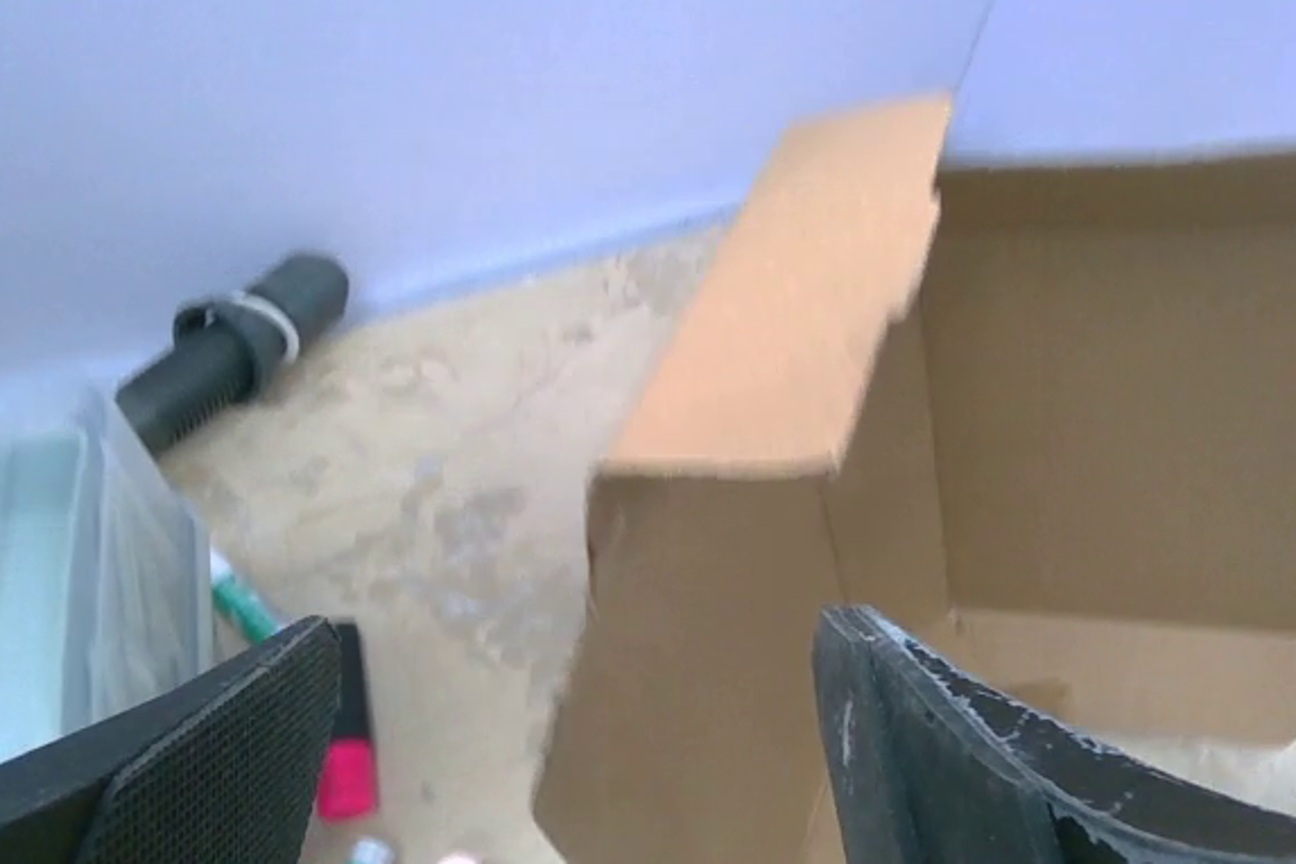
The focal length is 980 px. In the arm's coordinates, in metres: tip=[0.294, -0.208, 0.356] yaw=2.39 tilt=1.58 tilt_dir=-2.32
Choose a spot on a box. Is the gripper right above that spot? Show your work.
Box: at (1037, 385)
Where the gripper would land: below the picture
Gap right in the picture ≈ 0.190 m
Gap up in the picture ≈ 0.219 m
Picture right, in the arm's axes = (cos(yaw), sin(yaw)) = (cos(2.39), sin(2.39)) = (-0.731, 0.683)
Picture up, in the arm's axes = (-sin(yaw), cos(yaw)) = (-0.683, -0.731)
Move = gap right · picture right + gap up · picture up = 0.190 · (-0.731, 0.683) + 0.219 · (-0.683, -0.731) = (-0.288, -0.030) m
New position = tip + move = (0.294, -0.208) + (-0.288, -0.030) = (0.006, -0.238) m
Length of the move = √((-0.288)² + (-0.030)²) = 0.290 m
Lined up (within 0.02 m)? 0.290 ≥ 0.02, so no
